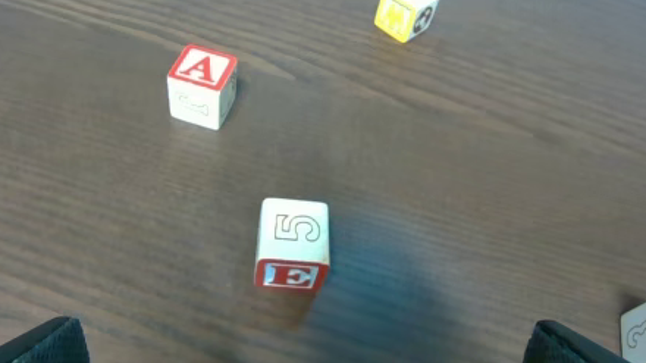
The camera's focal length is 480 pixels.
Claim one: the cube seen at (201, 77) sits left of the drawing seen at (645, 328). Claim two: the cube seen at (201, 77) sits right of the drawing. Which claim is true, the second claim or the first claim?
the first claim

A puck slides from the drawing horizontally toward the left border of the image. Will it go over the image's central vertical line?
yes

